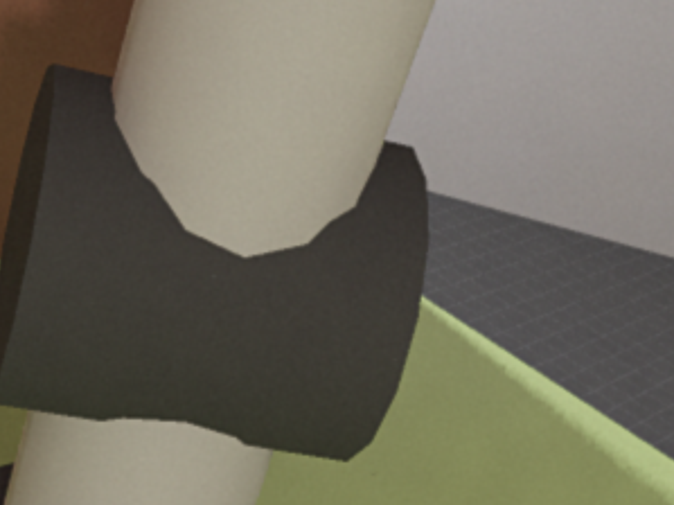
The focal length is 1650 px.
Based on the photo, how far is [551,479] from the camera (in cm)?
66.6

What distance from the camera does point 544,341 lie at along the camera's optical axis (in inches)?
109.72

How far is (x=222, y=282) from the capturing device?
0.393 meters

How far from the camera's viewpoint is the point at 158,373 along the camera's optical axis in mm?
400

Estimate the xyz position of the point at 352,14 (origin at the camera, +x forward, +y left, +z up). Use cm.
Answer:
(36.7, -0.4, 5.2)

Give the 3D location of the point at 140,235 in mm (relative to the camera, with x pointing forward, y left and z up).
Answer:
(389, 46, 4)

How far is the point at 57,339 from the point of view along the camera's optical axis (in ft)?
1.281

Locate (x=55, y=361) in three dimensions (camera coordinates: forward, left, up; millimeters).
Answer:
(395, 67, -26)

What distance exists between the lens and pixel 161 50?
382 mm

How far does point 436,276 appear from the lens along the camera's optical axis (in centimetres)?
288.5

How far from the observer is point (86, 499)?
0.432 meters

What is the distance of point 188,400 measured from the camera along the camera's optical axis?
407 mm
